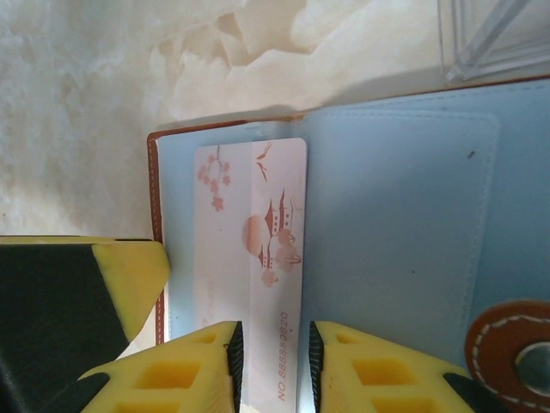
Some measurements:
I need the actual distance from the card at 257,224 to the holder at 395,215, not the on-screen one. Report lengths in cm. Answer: 4.4 cm
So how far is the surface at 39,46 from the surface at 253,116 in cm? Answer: 19.4 cm
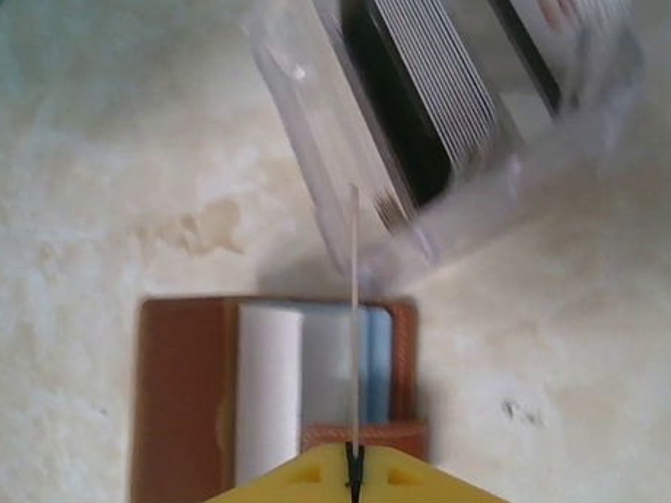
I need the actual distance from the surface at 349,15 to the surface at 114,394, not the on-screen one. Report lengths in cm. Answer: 24.2 cm
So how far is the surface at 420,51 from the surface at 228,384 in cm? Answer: 13.2 cm
